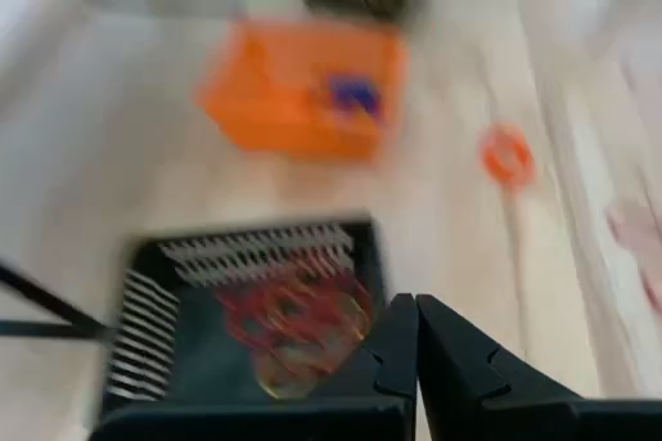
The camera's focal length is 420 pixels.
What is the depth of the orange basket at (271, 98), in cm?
36.7
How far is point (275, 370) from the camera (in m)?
0.266
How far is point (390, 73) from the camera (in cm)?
38.0
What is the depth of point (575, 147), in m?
0.382
